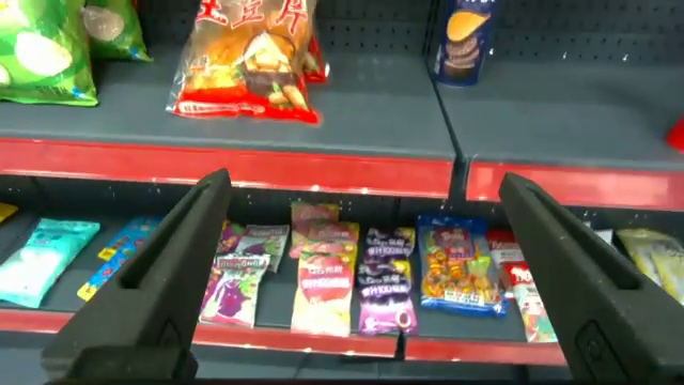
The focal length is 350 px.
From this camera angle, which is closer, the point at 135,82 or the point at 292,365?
the point at 135,82

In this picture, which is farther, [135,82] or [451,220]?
[451,220]

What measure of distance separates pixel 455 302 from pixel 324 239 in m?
0.302

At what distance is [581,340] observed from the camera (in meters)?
0.085

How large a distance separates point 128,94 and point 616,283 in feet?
1.806

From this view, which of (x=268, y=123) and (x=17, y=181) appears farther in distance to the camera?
(x=17, y=181)

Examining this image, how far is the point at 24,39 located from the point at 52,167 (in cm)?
15.9

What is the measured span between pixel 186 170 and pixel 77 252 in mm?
659

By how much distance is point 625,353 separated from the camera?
71mm

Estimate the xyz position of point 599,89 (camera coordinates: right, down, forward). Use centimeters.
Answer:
(38.1, -16.4, 51.8)

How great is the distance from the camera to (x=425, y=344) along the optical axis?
0.664m

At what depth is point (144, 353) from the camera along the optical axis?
0.212 ft

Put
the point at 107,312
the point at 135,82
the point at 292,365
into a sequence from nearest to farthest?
the point at 107,312, the point at 135,82, the point at 292,365

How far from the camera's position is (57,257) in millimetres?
804

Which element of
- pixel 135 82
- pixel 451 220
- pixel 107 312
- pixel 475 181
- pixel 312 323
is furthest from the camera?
pixel 451 220

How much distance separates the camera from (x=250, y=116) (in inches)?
16.83

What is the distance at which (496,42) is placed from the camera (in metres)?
0.581

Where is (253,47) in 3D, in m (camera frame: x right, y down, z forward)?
(-0.100, -0.175, 0.402)

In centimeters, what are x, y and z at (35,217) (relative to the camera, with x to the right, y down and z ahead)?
(-77.6, 4.4, 89.2)

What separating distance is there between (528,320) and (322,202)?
0.497m

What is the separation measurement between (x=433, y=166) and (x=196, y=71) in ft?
0.997

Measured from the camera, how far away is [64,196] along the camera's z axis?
913mm

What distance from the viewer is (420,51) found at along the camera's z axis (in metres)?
0.590
